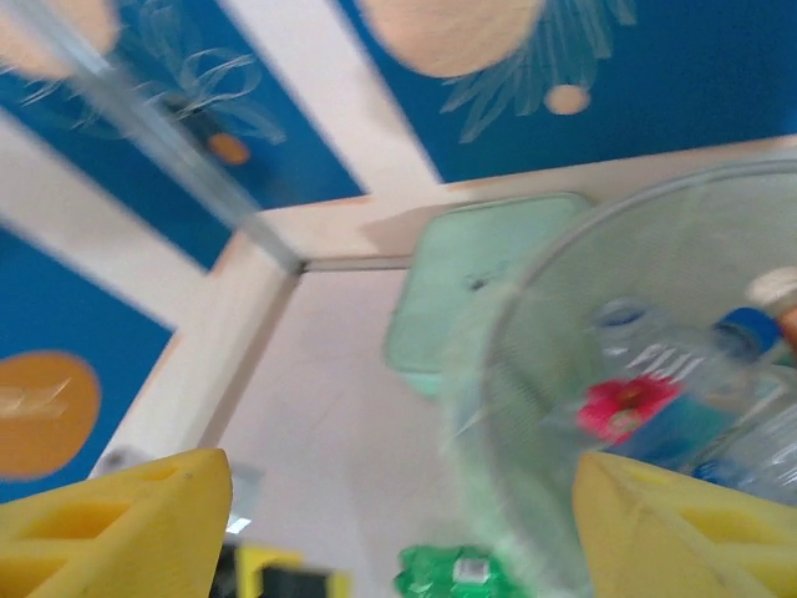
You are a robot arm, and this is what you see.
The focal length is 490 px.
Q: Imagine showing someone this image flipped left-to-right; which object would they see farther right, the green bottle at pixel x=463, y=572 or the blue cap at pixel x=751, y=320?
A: The green bottle.
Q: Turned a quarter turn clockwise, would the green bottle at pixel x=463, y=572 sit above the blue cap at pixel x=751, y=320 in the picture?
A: Yes.
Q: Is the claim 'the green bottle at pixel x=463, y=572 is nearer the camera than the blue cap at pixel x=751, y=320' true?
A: No.
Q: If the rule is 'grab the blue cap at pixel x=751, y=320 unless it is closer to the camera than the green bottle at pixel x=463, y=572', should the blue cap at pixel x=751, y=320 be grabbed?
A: No.
